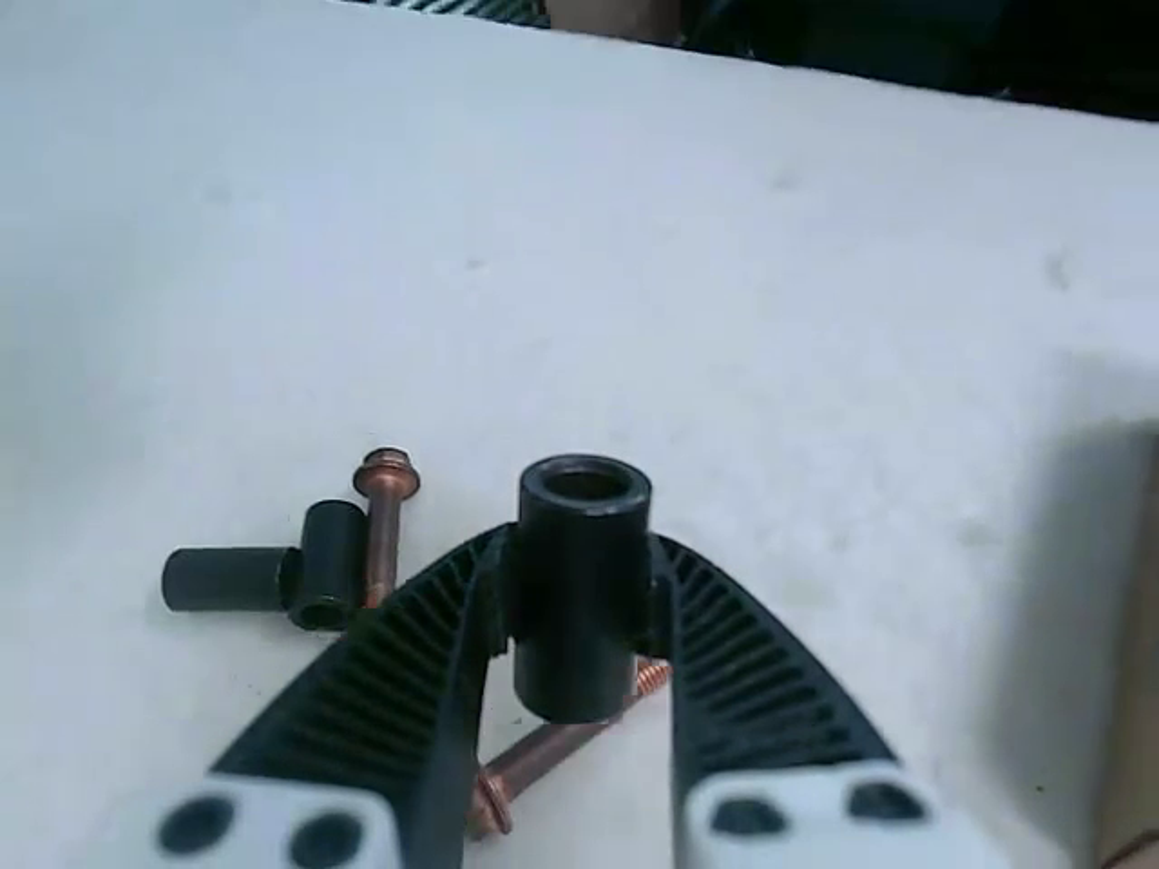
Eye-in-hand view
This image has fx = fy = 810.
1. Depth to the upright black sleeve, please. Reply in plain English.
Looking through the camera, the upright black sleeve is about 11.5cm away.
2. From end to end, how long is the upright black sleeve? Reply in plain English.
From one end to the other, the upright black sleeve is roughly 4.2cm.
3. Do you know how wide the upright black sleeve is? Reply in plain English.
The upright black sleeve has a width of 2.1cm.
